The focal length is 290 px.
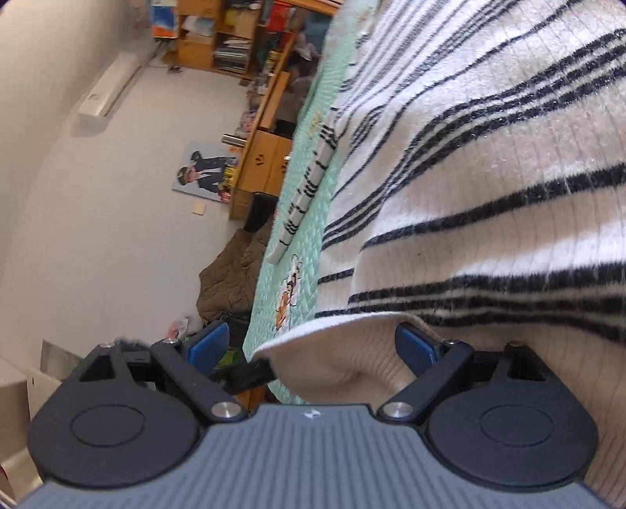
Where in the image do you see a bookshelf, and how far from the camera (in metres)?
[234, 35], 1.889 metres

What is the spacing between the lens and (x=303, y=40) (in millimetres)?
1883

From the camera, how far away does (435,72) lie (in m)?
0.16

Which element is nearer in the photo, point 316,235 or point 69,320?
point 316,235

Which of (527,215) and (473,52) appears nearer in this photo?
(527,215)

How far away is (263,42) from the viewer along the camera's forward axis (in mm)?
1977

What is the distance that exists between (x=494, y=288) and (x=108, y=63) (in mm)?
3342

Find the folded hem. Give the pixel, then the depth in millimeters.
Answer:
(352, 352), 141 millimeters

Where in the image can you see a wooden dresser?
[262, 165]

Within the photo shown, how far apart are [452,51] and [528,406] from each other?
0.660 ft

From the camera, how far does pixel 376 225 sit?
19.6cm

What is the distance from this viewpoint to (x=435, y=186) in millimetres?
140

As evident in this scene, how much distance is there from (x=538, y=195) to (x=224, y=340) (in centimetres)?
13.8

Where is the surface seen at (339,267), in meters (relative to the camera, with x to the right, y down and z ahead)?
(0.022, 0.012, 0.257)

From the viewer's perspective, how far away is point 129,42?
1.98m

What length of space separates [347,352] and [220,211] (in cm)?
205.5

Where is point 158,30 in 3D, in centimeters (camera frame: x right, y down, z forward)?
(-137.9, -198.0, 174.5)

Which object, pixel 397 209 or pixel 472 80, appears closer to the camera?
pixel 472 80

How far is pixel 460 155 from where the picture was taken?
121 mm

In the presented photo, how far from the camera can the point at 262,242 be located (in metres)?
1.48
